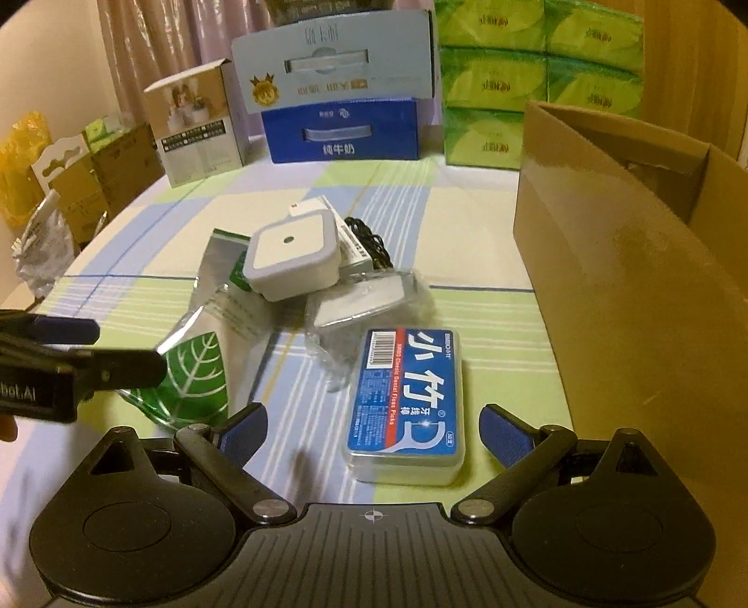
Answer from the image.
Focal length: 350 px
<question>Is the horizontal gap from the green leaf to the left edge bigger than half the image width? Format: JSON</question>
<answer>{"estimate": "no"}</answer>
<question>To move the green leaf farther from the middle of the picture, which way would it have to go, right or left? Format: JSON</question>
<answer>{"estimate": "left"}</answer>
